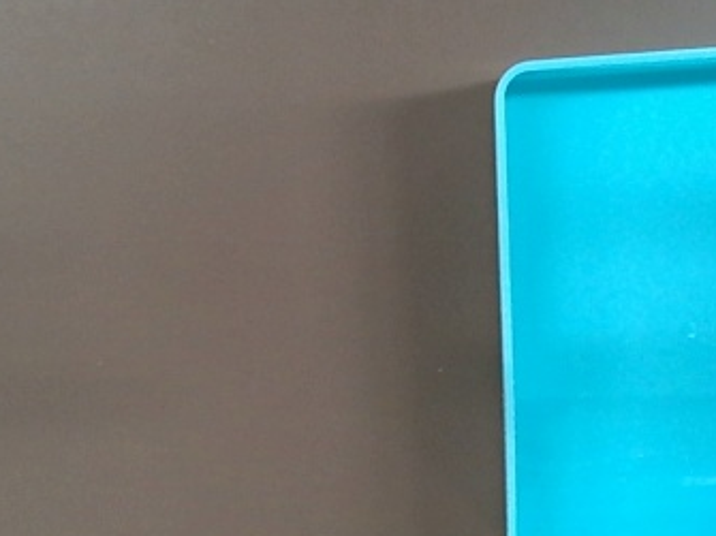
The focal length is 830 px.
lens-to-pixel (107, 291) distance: 20 inches
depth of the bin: 19 inches
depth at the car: no car in this image
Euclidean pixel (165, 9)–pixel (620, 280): 12 inches
